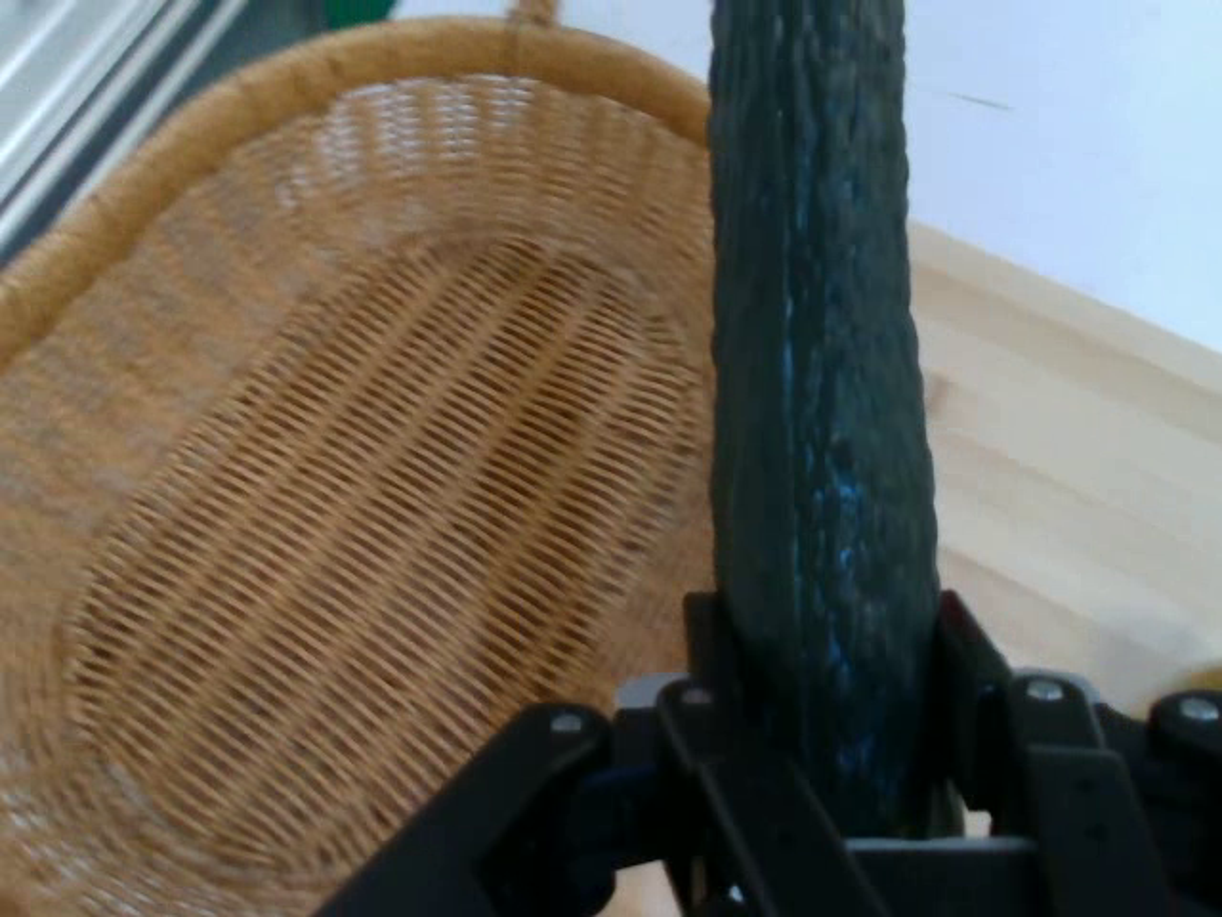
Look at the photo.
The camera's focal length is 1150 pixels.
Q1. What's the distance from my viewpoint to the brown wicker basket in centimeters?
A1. 43.7

